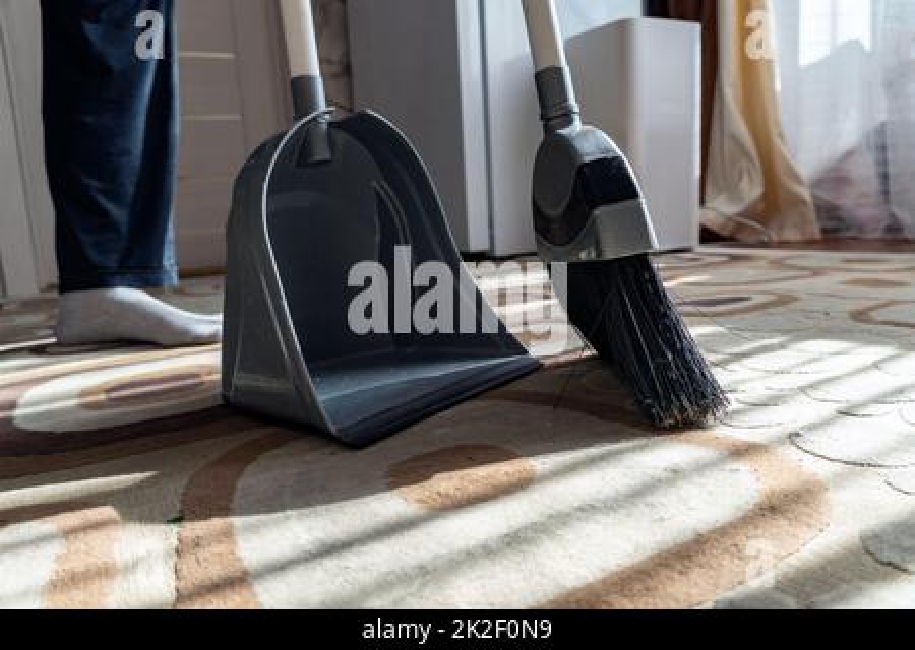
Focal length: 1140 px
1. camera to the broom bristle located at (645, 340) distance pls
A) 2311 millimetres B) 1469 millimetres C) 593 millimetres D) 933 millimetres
D)
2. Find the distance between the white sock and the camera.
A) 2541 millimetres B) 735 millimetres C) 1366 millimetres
C)
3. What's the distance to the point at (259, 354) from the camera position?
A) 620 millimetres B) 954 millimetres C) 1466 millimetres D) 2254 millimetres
B)
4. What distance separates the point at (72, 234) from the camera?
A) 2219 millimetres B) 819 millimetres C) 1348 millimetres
C)
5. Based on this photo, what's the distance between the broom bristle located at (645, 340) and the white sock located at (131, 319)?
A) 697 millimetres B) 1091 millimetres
A)
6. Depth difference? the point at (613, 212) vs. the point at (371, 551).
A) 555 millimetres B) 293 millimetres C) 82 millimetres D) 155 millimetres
D)
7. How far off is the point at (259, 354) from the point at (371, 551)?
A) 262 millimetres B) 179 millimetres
A)
